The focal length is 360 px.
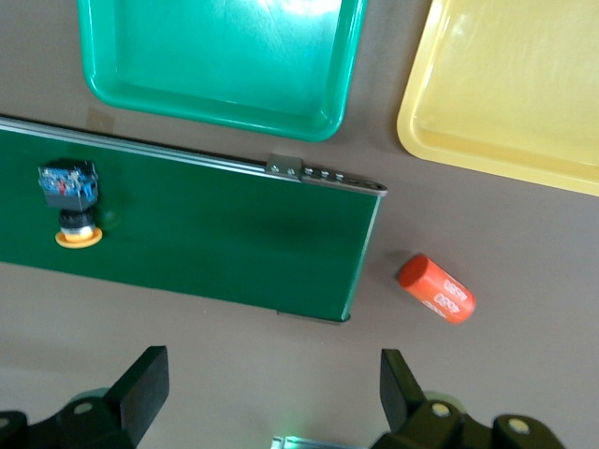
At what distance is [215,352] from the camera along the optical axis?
0.521 meters

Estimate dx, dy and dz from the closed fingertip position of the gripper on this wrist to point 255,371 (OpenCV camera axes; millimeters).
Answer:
(-58, 156, 369)

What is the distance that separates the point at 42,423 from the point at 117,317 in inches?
17.36

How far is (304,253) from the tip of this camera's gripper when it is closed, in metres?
0.207

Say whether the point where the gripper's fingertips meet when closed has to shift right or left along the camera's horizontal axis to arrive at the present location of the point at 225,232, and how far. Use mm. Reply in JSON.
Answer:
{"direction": "left", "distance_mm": 65}

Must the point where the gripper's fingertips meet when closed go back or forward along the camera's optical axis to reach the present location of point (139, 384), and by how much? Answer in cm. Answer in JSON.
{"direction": "back", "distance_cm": 4.1}

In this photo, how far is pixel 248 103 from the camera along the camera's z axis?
37.0 cm

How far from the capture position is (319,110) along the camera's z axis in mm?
366

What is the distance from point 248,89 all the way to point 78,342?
0.446 m

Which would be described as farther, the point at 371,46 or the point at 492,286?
the point at 492,286

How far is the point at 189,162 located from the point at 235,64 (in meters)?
0.110

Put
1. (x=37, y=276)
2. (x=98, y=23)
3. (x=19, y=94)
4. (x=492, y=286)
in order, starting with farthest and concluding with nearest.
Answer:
(x=37, y=276) > (x=492, y=286) > (x=19, y=94) > (x=98, y=23)

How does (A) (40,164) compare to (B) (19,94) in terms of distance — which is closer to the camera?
(A) (40,164)

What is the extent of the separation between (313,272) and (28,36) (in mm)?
367

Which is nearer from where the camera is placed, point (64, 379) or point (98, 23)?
point (98, 23)

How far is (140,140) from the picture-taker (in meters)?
0.394

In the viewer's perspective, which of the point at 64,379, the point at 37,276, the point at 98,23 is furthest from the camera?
the point at 64,379

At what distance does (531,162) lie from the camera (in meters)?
0.370

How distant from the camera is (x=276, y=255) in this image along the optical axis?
1.213 ft

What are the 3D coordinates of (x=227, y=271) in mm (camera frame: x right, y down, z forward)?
(-77, 48, 380)

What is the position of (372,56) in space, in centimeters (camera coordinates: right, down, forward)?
(6.8, -16.2, 34.4)

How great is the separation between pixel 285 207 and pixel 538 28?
28.2cm

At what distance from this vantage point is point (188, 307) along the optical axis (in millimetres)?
489

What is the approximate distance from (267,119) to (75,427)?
0.315 m

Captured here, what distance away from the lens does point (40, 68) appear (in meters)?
0.367

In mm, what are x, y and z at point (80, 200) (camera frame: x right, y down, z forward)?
(-202, -23, 329)

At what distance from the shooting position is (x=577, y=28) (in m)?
0.325
